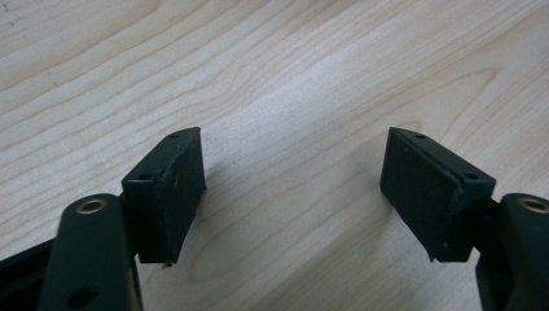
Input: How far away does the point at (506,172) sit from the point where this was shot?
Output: 10.6 centimeters
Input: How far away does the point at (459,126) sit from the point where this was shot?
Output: 11.3 centimeters
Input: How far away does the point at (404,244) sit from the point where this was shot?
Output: 9.6 centimeters
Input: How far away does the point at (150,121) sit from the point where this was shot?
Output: 11.3 centimeters
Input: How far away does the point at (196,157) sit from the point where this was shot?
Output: 8.6 centimeters
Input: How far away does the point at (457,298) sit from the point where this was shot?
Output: 9.0 centimeters
